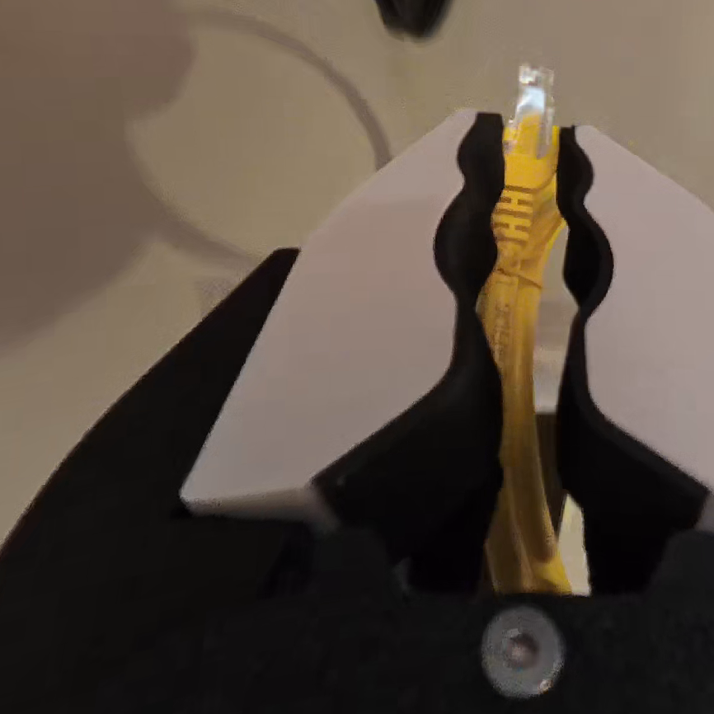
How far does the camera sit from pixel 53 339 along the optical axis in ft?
1.08

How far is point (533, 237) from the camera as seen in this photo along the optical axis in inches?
4.82

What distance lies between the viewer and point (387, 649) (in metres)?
0.06

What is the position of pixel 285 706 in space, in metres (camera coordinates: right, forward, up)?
(-0.003, 0.056, -0.023)

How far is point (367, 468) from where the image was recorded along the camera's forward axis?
7.2 cm

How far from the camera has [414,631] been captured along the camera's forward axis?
0.188ft

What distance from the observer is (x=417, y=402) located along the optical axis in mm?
76

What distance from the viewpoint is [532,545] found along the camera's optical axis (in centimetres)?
12.0

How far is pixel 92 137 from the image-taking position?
299 mm

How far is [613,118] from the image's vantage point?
0.35 m

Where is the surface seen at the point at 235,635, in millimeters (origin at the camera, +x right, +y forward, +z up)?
(-7, 60, -19)

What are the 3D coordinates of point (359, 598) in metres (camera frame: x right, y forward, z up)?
(0.002, 0.063, -0.019)
